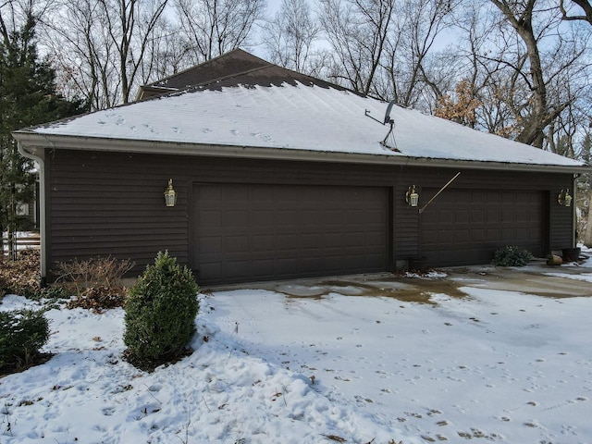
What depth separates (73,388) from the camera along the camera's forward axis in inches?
133

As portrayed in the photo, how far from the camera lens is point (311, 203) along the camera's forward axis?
888cm

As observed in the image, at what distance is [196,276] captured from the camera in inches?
311

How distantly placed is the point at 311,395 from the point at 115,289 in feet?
14.4

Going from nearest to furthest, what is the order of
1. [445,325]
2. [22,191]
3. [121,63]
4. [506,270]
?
[445,325] < [506,270] < [22,191] < [121,63]

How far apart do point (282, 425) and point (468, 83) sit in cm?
2365

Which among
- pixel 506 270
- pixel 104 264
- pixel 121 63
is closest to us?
pixel 104 264

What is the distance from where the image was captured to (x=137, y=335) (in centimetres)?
392

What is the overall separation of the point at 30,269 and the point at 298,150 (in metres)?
6.43

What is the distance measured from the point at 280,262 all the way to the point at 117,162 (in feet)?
11.6

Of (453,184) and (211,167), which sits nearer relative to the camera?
(211,167)

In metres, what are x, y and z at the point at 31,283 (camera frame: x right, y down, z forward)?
(-4.49, 1.05, 7.34)

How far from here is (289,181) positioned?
8.52m

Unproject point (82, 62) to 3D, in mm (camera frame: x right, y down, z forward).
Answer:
(-11555, -8648, 23391)

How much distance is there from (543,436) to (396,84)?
25.1 m

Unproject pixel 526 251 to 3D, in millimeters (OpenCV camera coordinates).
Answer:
(5832, 736, 10906)

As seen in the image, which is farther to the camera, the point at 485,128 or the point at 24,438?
the point at 485,128

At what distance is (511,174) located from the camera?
10.8 meters

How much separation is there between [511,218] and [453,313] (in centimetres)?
627

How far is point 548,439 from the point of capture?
2.75 m

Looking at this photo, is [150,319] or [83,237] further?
[83,237]

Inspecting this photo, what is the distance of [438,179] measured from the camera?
9922 millimetres

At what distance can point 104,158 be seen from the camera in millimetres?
7219
